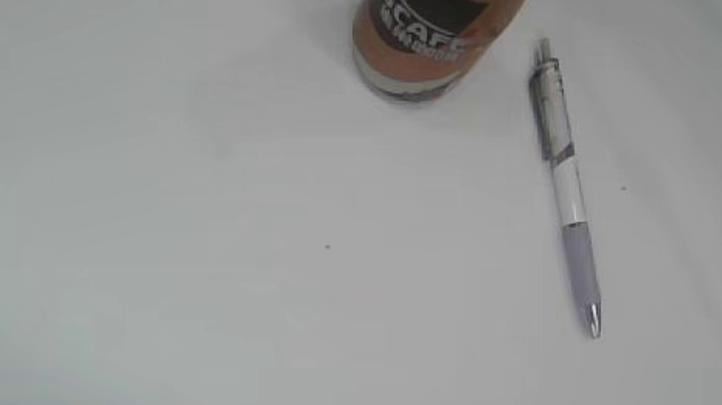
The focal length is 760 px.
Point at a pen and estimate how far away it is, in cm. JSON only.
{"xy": [545, 86], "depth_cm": 37.5}
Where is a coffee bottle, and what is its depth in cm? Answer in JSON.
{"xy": [424, 24], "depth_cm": 29.9}
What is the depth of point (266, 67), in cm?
35.1
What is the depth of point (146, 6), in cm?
34.2
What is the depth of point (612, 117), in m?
0.39
